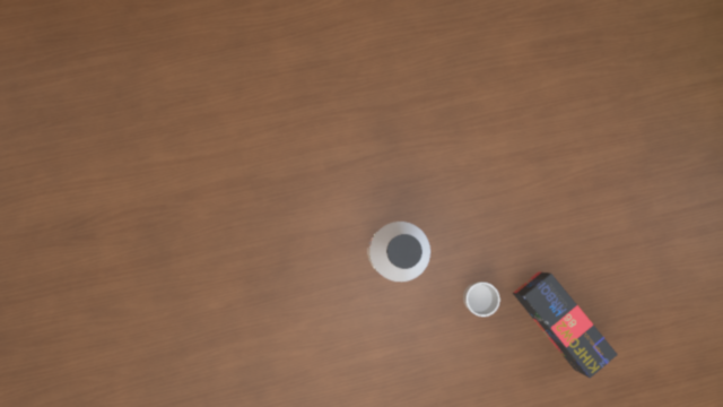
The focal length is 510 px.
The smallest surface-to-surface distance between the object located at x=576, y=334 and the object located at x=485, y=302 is 0.9 inches.
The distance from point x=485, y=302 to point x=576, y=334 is 3.8 inches.
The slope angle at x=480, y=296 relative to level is 0 degrees.
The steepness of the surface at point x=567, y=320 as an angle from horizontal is 0 degrees.
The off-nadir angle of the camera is 6 degrees.
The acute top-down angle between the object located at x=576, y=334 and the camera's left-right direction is 52 degrees.
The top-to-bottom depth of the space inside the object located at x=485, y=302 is 0.8 inches.
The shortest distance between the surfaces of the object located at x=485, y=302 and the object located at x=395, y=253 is 2.4 inches.
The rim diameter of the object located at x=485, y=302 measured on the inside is 1.3 inches.
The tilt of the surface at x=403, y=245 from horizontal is 0 degrees.
